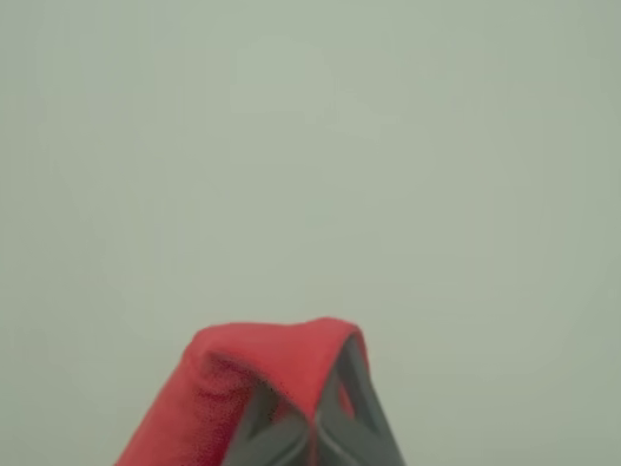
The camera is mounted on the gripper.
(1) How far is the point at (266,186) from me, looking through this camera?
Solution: ~24.4 in.
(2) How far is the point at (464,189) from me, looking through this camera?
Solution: ~23.3 in.
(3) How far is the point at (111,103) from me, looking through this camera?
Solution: ~24.9 in.
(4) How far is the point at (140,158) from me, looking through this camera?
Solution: ~25.0 in.
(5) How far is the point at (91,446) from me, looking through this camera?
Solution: ~27.6 in.
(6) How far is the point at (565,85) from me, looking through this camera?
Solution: ~22.1 in.
